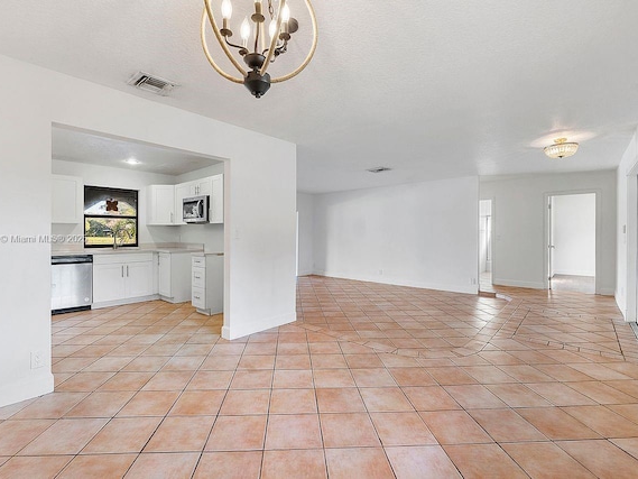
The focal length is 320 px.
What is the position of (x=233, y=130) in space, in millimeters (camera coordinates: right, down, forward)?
(-913, -1159, 3423)

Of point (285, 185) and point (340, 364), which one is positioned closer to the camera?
point (340, 364)

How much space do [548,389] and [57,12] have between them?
12.9 feet

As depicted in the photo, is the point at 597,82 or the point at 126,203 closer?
the point at 597,82

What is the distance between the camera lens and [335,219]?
339 inches

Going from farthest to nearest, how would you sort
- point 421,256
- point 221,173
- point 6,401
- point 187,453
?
point 421,256 > point 221,173 > point 6,401 > point 187,453

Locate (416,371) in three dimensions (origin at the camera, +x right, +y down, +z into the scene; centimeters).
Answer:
(82, 112, 277)

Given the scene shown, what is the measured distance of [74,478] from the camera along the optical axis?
1487 millimetres

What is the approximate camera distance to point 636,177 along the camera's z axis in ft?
14.2

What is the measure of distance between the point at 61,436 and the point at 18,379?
0.68 m

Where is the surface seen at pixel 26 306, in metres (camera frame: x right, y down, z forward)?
(-2.00, 0.46, 2.14)

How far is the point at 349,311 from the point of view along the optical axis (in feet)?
16.1

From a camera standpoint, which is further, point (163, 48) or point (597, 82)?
point (597, 82)

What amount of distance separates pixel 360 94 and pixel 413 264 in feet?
16.8

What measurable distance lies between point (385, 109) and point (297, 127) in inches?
37.9

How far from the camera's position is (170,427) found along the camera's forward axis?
190 centimetres

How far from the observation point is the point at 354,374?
8.85 feet

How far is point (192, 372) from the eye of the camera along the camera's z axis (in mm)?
2650

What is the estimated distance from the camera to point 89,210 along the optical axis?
17.0ft

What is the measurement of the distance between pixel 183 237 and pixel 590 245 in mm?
10165

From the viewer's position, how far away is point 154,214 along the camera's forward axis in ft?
18.5

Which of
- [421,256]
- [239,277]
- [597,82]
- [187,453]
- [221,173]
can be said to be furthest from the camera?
[421,256]

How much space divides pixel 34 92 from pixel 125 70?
2.08ft
